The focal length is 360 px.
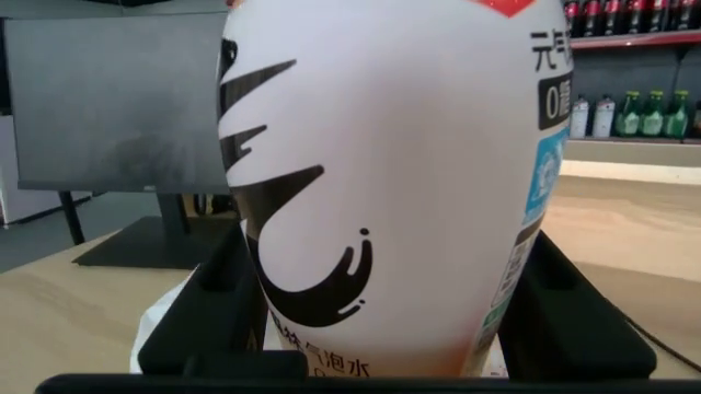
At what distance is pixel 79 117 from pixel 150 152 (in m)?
0.13

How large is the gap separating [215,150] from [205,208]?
208 millimetres

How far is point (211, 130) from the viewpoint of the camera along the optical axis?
0.56 m

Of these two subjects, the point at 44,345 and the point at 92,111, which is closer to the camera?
the point at 44,345

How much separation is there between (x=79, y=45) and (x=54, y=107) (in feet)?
0.36

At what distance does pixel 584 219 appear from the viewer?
494mm

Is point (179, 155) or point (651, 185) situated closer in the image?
point (651, 185)

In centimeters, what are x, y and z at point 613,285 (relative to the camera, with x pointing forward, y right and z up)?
(46.2, 33.6, -11.1)

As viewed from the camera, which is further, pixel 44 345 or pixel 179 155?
pixel 179 155

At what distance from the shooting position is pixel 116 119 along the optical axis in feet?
1.88

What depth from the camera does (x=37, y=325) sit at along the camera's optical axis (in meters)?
0.45

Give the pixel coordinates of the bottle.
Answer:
(382, 187)

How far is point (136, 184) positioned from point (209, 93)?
0.19 metres

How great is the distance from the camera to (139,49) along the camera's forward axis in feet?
1.80

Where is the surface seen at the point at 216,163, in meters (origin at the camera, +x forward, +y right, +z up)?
(0.560, -0.207, 0.053)

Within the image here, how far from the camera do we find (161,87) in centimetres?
55.9

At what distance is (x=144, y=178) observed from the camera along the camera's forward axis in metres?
0.58

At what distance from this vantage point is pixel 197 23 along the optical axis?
52.8cm
